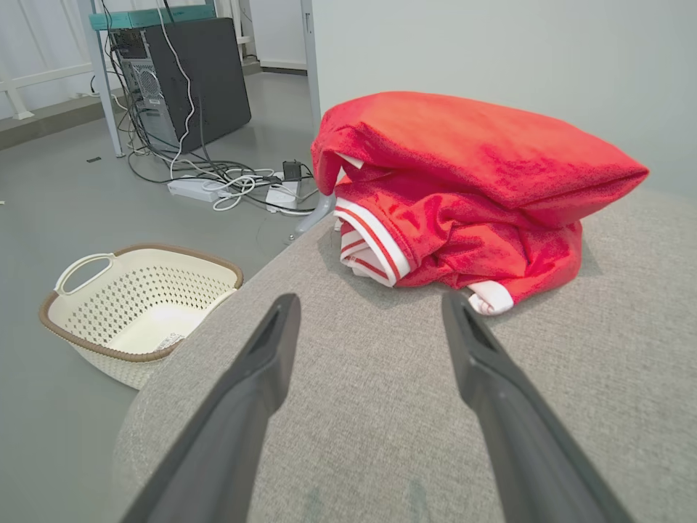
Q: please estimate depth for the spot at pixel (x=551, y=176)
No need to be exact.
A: 8 inches
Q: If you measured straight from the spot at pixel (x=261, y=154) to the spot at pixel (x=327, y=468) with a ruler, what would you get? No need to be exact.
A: 59 inches
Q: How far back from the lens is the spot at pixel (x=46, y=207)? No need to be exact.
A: 51 inches
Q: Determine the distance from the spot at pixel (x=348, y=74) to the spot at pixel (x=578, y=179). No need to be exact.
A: 27 inches
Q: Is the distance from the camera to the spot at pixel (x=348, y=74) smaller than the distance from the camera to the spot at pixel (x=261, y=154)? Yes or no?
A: yes
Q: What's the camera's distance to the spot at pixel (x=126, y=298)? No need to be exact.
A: 30 inches
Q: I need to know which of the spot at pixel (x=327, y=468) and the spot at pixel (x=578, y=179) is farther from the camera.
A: the spot at pixel (x=578, y=179)
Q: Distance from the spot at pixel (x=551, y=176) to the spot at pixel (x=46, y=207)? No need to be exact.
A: 63 inches
